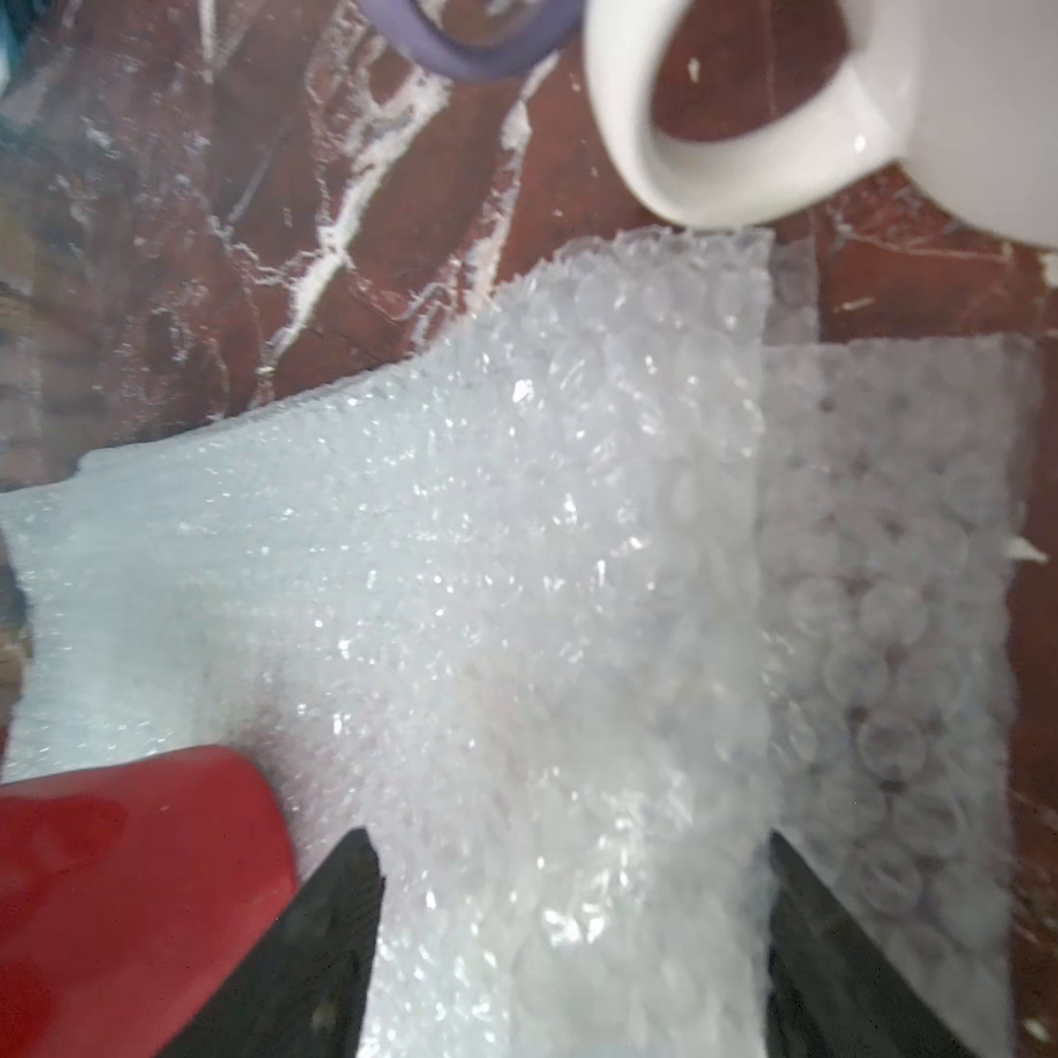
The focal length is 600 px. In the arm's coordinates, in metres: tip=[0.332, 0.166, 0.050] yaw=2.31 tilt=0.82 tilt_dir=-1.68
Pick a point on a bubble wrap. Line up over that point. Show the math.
Bubble wrap: pixel (909, 736)
Where the gripper would land: (662, 797)
Error right in the picture ≈ 0.046 m
Error up in the picture ≈ 0.018 m
Picture right, in the arm's axes = (cos(yaw), sin(yaw)) = (cos(2.31), sin(2.31)) = (-0.674, 0.739)
Picture up, in the arm's axes = (-sin(yaw), cos(yaw)) = (-0.739, -0.674)
Move = error right · picture right + error up · picture up = 0.046 · (-0.674, 0.739) + 0.018 · (-0.739, -0.674) = (-0.044, 0.022) m
Goal = tip + move = (0.332, 0.166) + (-0.044, 0.022) = (0.288, 0.188) m
Distance to move = √((-0.044)² + 0.022²) = 0.049 m
Lined up already (within 0.02 m)? 0.049 ≥ 0.02, so no
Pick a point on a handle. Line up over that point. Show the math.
Handle: pixel (739, 182)
Where the gripper would land: (662, 797)
Error right in the picture ≈ 0.030 m
Error up in the picture ≈ 0.098 m
Picture right, in the arm's axes = (cos(yaw), sin(yaw)) = (cos(2.31), sin(2.31)) = (-0.674, 0.739)
Picture up, in the arm's axes = (-sin(yaw), cos(yaw)) = (-0.739, -0.674)
Move = error right · picture right + error up · picture up = 0.030 · (-0.674, 0.739) + 0.098 · (-0.739, -0.674) = (-0.093, -0.044) m
Goal = tip + move = (0.332, 0.166) + (-0.093, -0.044) = (0.239, 0.122) m
Distance to move = √((-0.093)² + (-0.044)²) = 0.103 m
Lined up already (within 0.02 m)? 0.103 ≥ 0.02, so no
